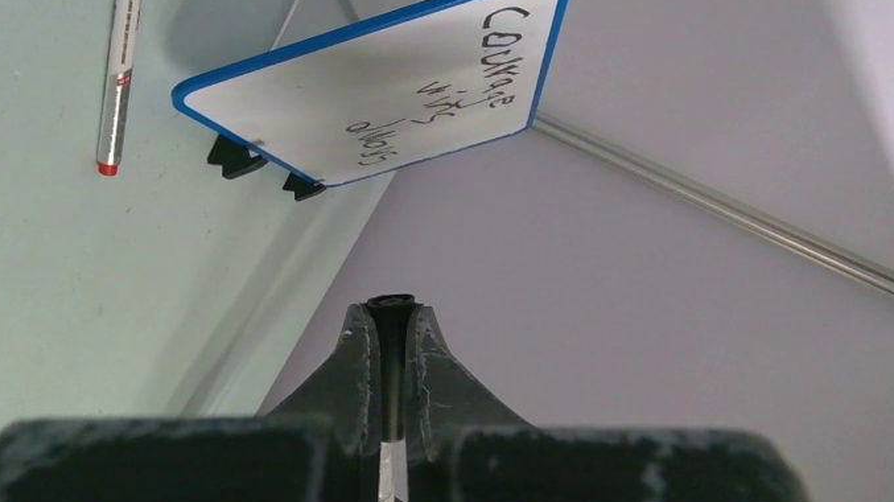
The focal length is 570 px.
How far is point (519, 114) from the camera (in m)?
0.479
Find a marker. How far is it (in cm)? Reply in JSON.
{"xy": [126, 13], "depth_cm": 25.0}
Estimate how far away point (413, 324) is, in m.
0.123
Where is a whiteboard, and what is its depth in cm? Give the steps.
Location: (410, 86)
Endpoints: (237, 141), (554, 39)
Size in pixels = sqrt((554 - 237)^2 + (141 - 39)^2) = 333 px
Real size: about 21.1 cm
Distance from the camera = focal length * real size / size in pixels = 570 * 21.1 / 333 = 36.1 cm
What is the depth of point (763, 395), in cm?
87.3
